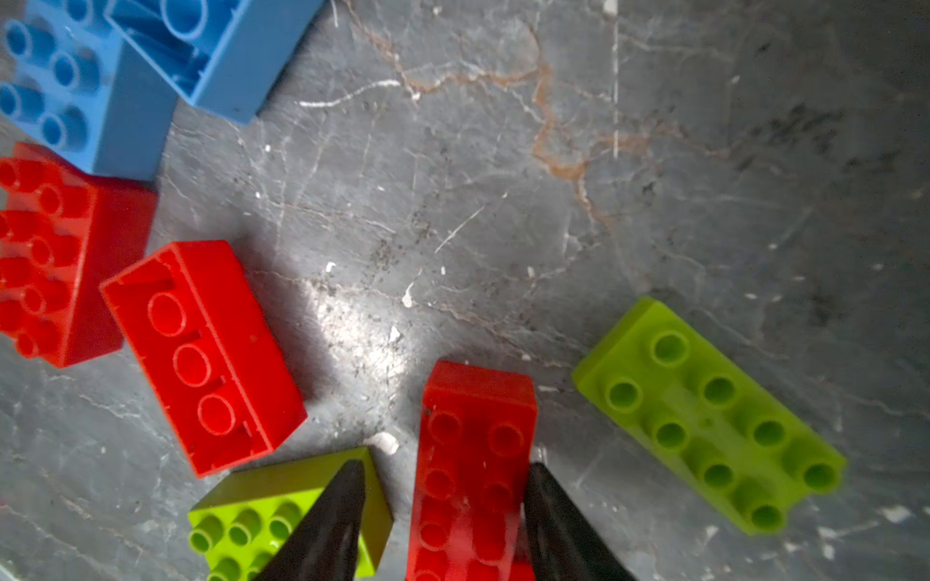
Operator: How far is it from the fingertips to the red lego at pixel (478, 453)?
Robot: 1.5 cm
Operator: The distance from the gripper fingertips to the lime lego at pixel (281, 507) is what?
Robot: 5.6 cm
